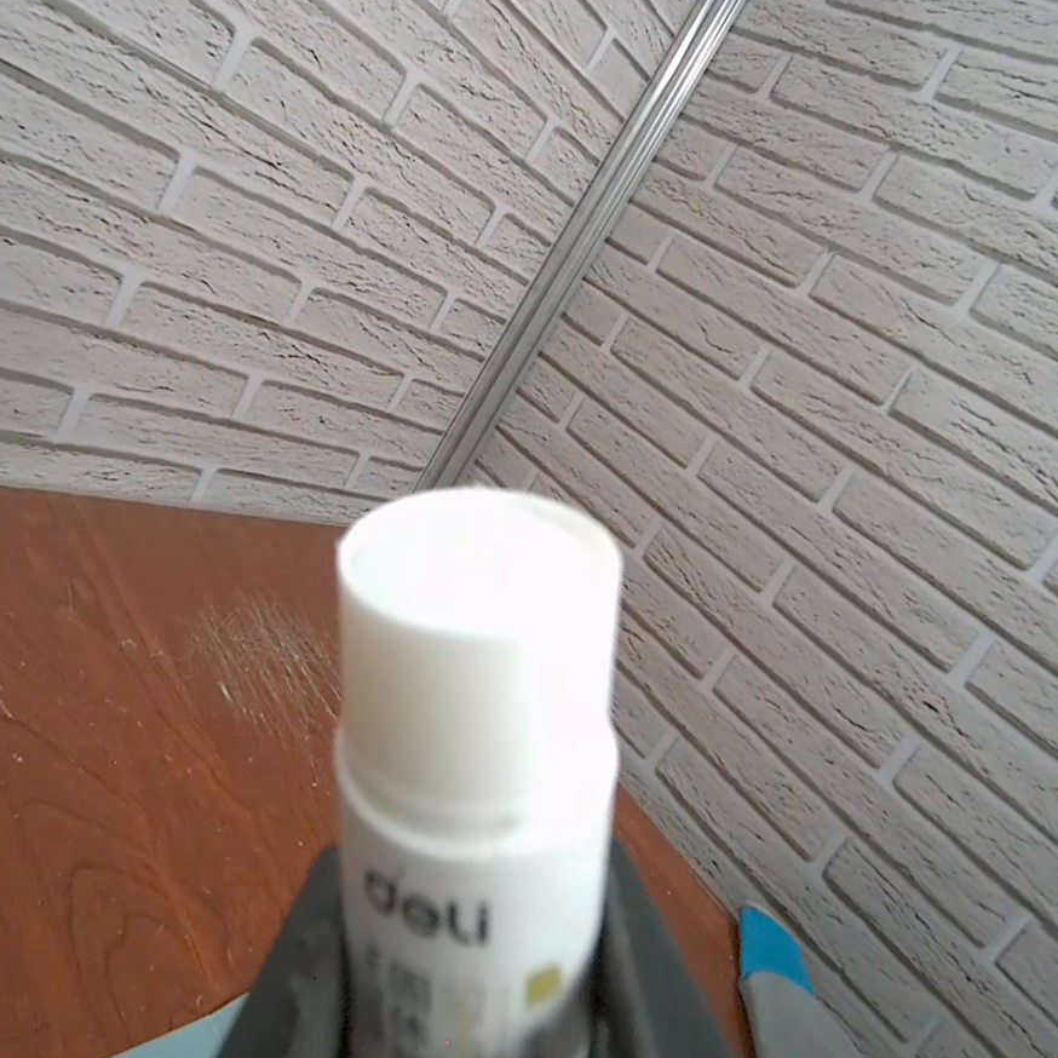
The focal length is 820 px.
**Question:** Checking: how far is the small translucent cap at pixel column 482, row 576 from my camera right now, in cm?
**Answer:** Around 6.5 cm.

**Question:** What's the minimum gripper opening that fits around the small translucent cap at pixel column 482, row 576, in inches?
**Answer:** Around 0.9 in.

